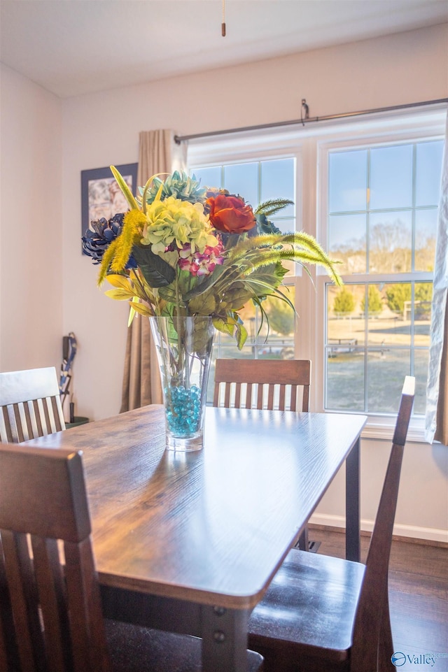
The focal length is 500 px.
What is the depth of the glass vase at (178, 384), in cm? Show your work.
Endpoints: (182, 317), (182, 451)
Actual size ~ 33.4 cm
Size in pixels = 451 - 317 = 134 px
Depth = focal length * actual size / size in pixels = 500 * 33.4 / 134 = 124.6 cm
